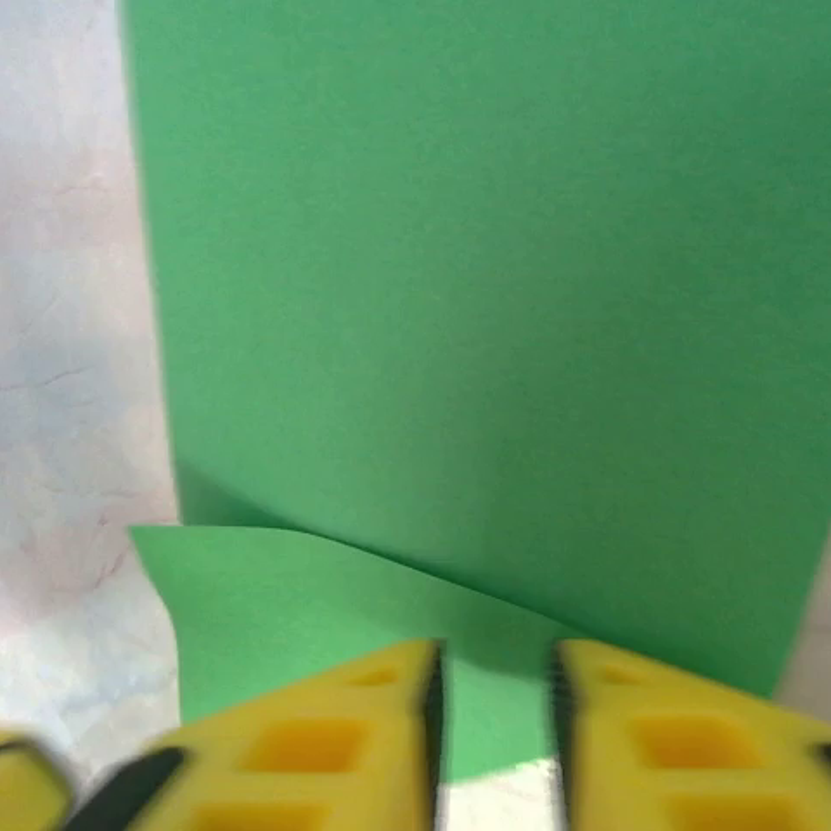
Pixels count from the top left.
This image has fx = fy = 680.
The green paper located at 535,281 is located 0.053 m from the end effector's fingertips.
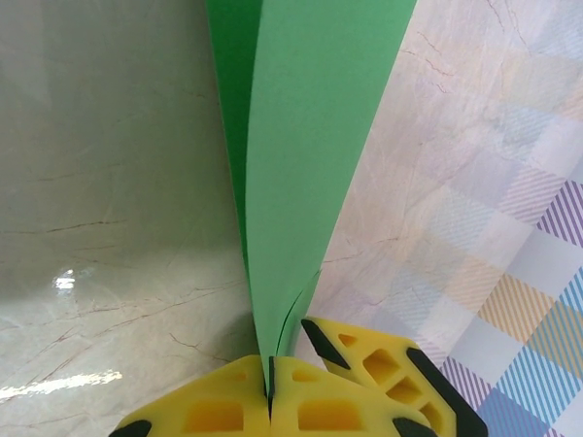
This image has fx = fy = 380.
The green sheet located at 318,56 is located 0.083 m from the end effector's fingertips.
